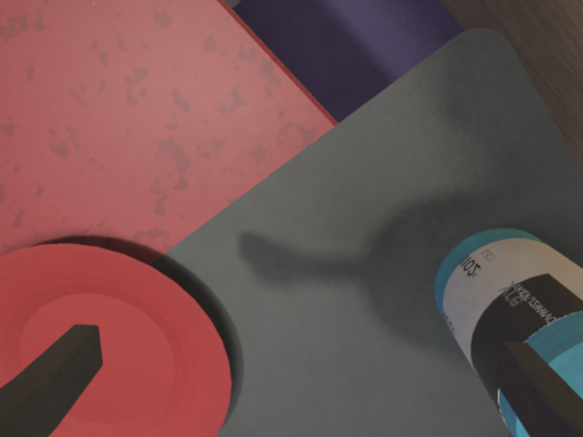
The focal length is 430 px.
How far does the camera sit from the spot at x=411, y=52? The scene depth at the spot at x=411, y=52 is 958 mm.
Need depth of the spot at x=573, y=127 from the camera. In camera coordinates, the spot at x=573, y=127 has a depth of 862 mm.
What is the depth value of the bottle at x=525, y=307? The distance from the camera to the bottle at x=525, y=307 is 161 mm.
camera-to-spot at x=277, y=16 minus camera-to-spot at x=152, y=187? The difference in camera distance, the spot at x=277, y=16 minus the spot at x=152, y=187, is 722 mm.
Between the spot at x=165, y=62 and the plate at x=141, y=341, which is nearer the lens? Of the two, the plate at x=141, y=341 and the spot at x=165, y=62, the one nearest the camera is the spot at x=165, y=62.
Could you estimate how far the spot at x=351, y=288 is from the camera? From the lens, the spot at x=351, y=288 is about 234 mm away.
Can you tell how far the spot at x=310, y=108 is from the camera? The camera sees the spot at x=310, y=108 at a depth of 205 mm.
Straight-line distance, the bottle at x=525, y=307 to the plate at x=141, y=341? The vector from the bottle at x=525, y=307 to the plate at x=141, y=341 has a length of 194 mm.
